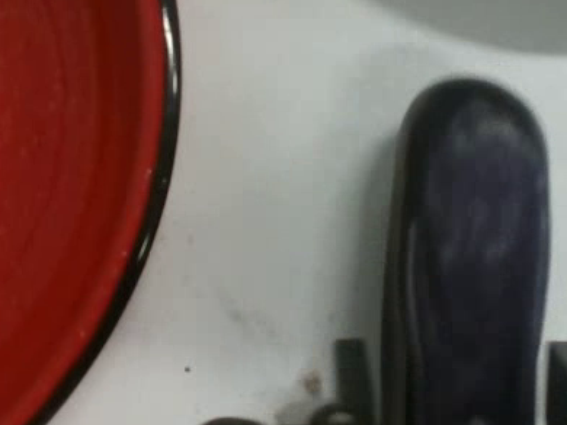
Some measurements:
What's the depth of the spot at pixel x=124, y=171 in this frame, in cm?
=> Estimated at 22.2 cm.
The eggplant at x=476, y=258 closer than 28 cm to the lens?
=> yes
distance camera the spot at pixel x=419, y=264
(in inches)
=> 7.5 in from the camera.
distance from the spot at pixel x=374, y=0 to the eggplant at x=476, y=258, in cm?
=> roughly 8.7 cm
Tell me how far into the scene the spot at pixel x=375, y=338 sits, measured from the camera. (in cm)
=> Approximately 23.4 cm.
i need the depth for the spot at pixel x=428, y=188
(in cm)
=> The spot at pixel x=428, y=188 sits about 19.4 cm away.
